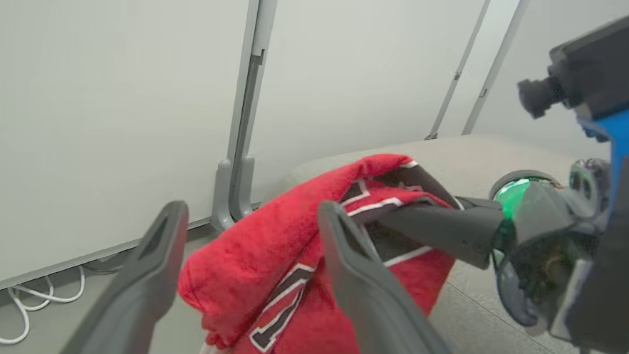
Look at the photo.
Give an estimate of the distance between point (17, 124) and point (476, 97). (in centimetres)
156cm
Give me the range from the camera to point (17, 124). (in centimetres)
46cm
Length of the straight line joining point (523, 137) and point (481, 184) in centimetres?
90cm
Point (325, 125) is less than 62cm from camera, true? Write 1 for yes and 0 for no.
0
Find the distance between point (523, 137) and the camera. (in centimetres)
141cm
